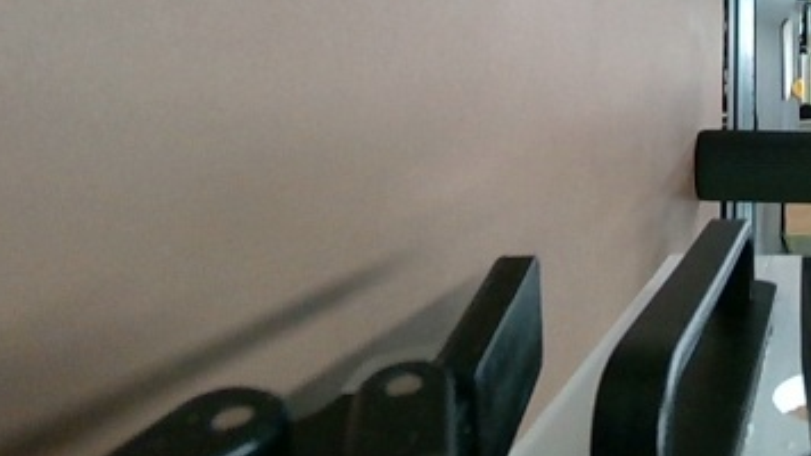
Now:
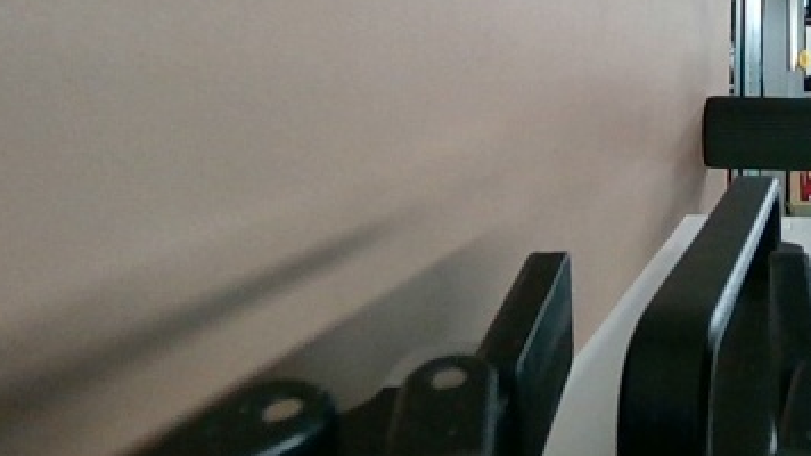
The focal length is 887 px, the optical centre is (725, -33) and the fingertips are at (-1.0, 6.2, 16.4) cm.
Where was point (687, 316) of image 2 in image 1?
[660, 356]
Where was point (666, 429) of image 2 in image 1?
out of view
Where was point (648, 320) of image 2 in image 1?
[620, 353]
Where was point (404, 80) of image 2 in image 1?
[401, 123]
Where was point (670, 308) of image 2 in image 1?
[646, 349]
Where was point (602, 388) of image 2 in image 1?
[577, 422]
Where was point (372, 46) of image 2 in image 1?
[370, 90]
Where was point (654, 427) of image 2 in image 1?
out of view
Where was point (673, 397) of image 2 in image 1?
[646, 428]
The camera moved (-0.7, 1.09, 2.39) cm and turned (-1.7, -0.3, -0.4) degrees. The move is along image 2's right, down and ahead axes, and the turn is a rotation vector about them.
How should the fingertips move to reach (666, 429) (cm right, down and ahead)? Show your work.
Same point in image 1: out of view, so can't triangulate
Depth: about 15.3 cm
Right of the camera = (x - centre x) * depth / focal length = (666 - 725) * 15.3 / 887 = -1.0 cm
Down from the camera = (y - centre y) * depth / focal length = (429 - (-33)) * 15.3 / 887 = 8.0 cm
From the fingertips = (right, down, depth) - fingertips = (-1.0, 8.0, 15.3) - (-1.0, 6.2, 16.4) = (0.0, 1.8, -1.1) cm
Would closing now pinch that exact spot? maybe
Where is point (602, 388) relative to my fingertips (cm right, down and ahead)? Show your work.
Same point in image 1: (577, 422)
Lens distortion: small, but the parallax is too slight for a reliable depth
Depth: about 19.4 cm
Right of the camera = (x - centre x) * depth / focal length = (602 - 725) * 19.4 / 887 = -2.7 cm
Down from the camera = (y - centre y) * depth / focal length = (388 - (-33)) * 19.4 / 887 = 9.2 cm
From the fingertips = (right, down, depth) - fingertips = (-2.7, 9.2, 19.4) - (-1.0, 6.2, 16.4) = (-1.7, 3.0, 3.0) cm
Would closing now pinch that exact spot? no
